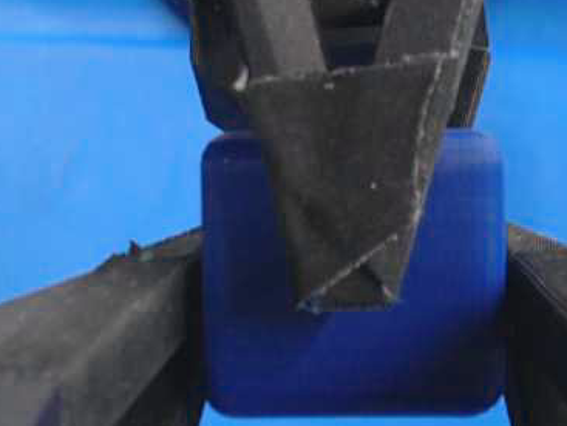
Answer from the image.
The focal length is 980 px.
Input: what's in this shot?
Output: A close-up of dark gripper fingers around a dark blue, square-looking object with rounded corners, over a bright blue surface.
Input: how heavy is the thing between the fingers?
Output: I can't tell its weight from a photo.
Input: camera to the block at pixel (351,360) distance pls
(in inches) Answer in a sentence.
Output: The depth is 5.0 in.
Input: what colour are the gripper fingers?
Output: Dark grey to black
